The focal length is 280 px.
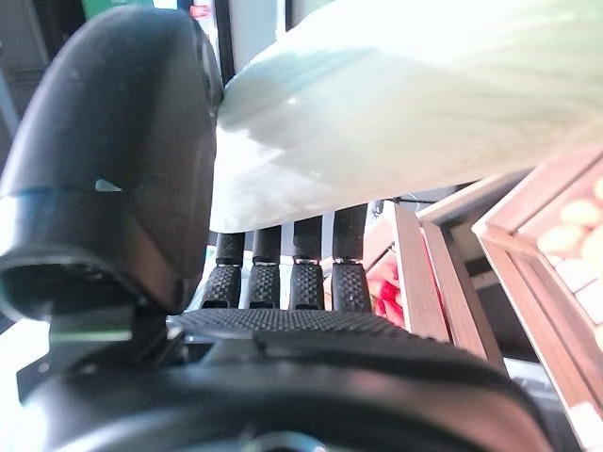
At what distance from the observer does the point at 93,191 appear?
0.167 feet

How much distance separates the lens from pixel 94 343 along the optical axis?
0.052m

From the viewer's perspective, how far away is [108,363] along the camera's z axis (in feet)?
0.168

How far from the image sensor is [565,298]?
0.417 meters

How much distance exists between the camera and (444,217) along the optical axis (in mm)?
586

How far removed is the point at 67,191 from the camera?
1.95 inches

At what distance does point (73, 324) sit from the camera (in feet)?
0.174

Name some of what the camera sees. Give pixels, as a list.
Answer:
- cabbage (396, 104)
